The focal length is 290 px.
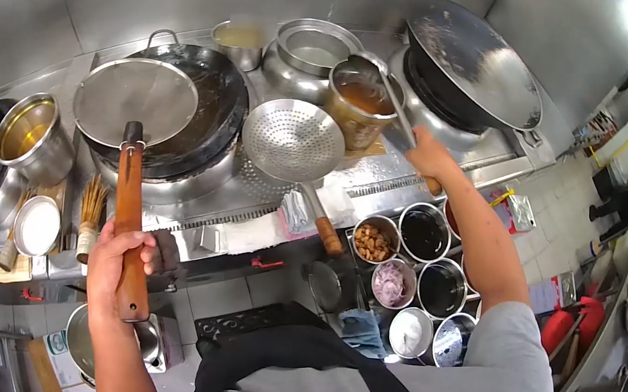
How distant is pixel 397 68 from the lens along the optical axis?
1084mm

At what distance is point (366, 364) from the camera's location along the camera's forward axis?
0.990ft

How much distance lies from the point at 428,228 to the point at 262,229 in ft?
1.442

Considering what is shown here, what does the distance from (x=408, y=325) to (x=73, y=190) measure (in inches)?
40.10

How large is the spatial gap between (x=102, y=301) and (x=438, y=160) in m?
0.536

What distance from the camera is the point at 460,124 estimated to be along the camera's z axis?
40.06 inches

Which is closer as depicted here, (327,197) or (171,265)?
(171,265)

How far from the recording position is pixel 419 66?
1000mm

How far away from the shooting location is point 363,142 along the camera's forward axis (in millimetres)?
876

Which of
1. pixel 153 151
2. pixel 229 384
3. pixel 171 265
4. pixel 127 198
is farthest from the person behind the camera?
pixel 153 151

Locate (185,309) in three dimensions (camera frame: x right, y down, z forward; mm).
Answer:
(-620, 572, 1265)

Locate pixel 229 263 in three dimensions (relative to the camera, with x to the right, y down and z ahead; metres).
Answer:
(-0.355, 0.293, 1.193)

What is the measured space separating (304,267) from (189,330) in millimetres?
668

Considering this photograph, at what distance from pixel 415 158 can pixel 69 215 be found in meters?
0.904

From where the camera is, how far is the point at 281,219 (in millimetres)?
702

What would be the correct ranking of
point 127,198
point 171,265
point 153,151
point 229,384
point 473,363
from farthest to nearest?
point 153,151 → point 171,265 → point 127,198 → point 229,384 → point 473,363

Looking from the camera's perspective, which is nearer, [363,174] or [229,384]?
[229,384]

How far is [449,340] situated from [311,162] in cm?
62.2

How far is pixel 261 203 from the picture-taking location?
2.612 ft

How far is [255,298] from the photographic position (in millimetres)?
1398

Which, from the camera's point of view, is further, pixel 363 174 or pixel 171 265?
pixel 363 174

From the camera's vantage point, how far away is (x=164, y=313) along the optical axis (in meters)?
1.220

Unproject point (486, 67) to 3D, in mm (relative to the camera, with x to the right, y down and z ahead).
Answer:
(820, -580, 1093)
